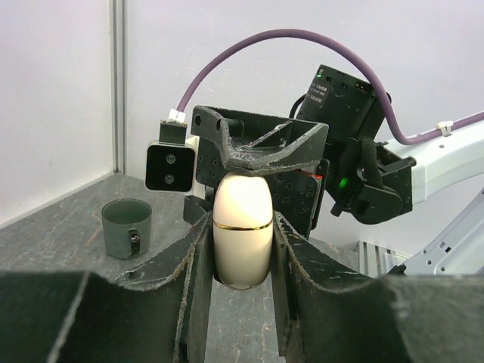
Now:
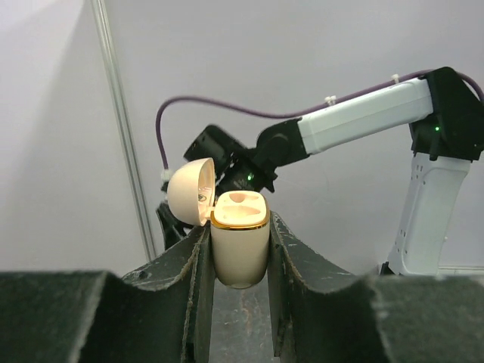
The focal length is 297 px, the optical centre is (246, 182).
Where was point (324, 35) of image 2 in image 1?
out of view
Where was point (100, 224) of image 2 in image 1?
[65, 108]
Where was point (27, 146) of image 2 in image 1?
out of view
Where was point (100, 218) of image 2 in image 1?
[65, 101]
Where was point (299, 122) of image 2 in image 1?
moved
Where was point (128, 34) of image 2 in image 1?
out of view
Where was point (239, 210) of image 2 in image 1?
moved
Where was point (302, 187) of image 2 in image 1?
hidden
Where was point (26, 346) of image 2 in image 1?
on the gripper
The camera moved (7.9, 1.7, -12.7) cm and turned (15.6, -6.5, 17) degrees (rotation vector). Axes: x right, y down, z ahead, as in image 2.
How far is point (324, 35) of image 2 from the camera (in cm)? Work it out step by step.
Match in image 1: out of view, so can't triangulate
Estimated depth ≈ 70.9 cm
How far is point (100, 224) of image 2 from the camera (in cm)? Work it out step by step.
Match in image 1: (65, 108)
Lens distortion: small
With the camera's turn undone = (65, 108) rotated by (-15.6, 6.5, -17) degrees = (108, 238)
Disparity in y = 238 − 224 = 14 px
Pixels from centre = 238 − 182 = 56 px
Depth = (focal length × move down − pixels from centre × move ahead) ÷ disparity = (297 × 1.7 − 56 × (-12.7)) ÷ 14 = (504.9 − (-711.2)) ÷ 14 = 1216.1 ÷ 14 = 86.9 cm
